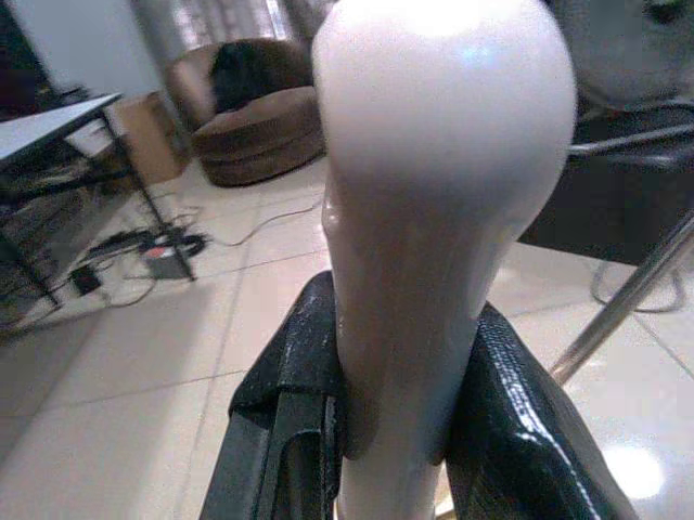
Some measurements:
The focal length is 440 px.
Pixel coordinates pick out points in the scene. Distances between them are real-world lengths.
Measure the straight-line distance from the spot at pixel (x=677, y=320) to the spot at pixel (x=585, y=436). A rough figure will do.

42 inches

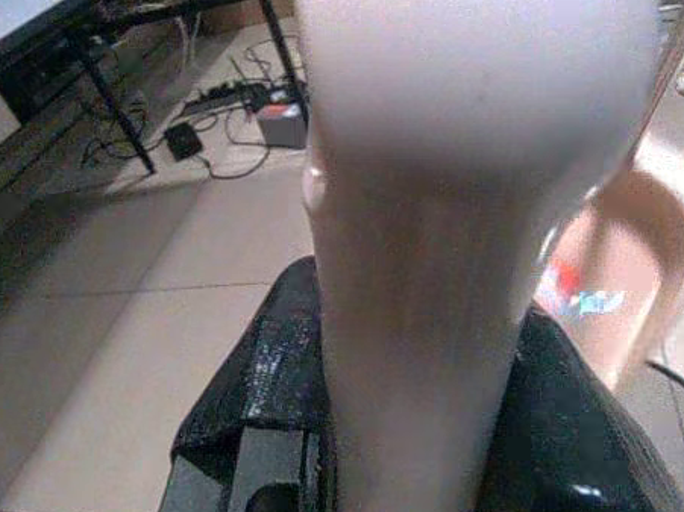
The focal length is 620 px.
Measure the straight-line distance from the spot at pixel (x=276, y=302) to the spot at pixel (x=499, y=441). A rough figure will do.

1 inch

